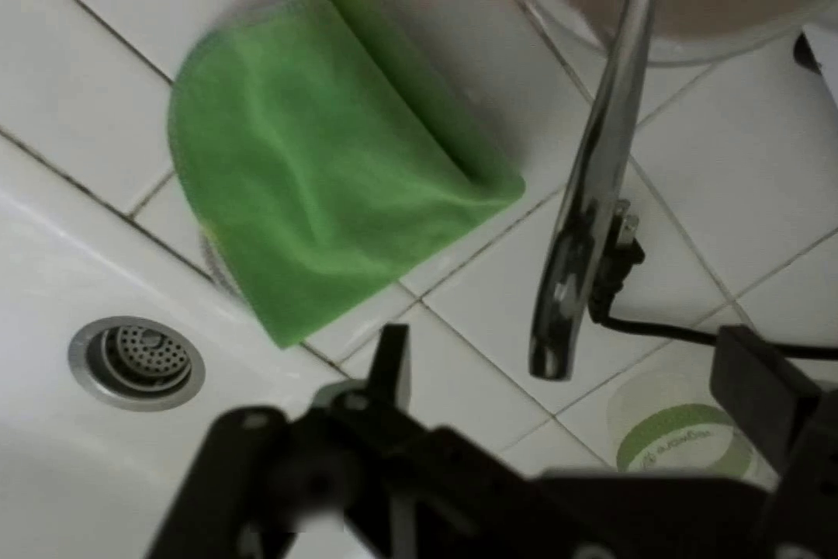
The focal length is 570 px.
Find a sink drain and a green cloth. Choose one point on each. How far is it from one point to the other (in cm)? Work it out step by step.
Sink drain: at (141, 363), depth ≈ 50.8 cm
Green cloth: at (331, 171), depth ≈ 20.2 cm
Gap in the image plane ≈ 26.3 cm
Depth gap = 50.8 − 20.2 = 30.6 cm
Distance = √(gap in the image plane² + depth gap²) = √(26.3² + 30.6²) = 40.3 cm
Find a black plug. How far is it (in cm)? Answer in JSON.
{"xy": [614, 267], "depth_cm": 24.3}
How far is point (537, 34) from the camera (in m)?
0.209
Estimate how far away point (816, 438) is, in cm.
9.6
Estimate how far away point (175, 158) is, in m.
0.211
